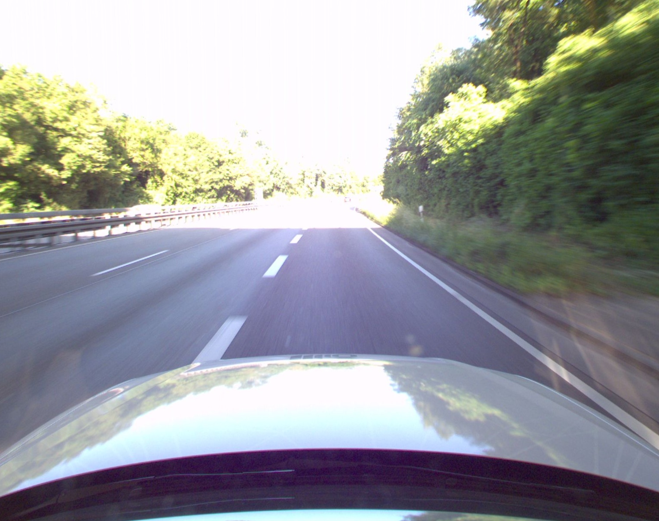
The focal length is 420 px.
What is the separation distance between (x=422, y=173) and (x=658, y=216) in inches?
813

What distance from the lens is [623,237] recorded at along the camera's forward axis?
793 cm

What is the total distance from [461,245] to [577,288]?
326 cm

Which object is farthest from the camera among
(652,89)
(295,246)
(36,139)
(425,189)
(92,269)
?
(36,139)

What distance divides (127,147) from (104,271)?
176 ft

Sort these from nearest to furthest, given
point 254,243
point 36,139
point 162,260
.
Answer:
1. point 162,260
2. point 254,243
3. point 36,139

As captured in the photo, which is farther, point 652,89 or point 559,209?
point 559,209

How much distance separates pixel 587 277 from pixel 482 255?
2.16 meters

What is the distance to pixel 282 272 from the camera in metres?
8.65

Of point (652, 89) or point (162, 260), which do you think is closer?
point (652, 89)

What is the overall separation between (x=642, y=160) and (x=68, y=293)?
10656mm

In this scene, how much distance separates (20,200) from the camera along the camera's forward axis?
117 feet

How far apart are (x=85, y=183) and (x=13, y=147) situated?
1423cm

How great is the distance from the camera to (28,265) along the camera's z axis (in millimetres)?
9552

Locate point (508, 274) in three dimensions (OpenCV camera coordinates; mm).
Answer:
(2851, 191, 6867)

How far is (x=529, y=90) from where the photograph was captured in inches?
518

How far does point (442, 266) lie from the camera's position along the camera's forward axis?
30.8 ft

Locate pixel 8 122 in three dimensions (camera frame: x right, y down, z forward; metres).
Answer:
(-25.03, -10.56, 30.44)

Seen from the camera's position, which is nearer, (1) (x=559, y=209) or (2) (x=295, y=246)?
(1) (x=559, y=209)

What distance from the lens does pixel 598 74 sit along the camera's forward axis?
957 cm

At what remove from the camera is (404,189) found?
3612cm

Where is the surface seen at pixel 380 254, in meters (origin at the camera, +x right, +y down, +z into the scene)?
(1.33, -0.20, 11.18)

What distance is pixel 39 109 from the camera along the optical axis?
35118 mm
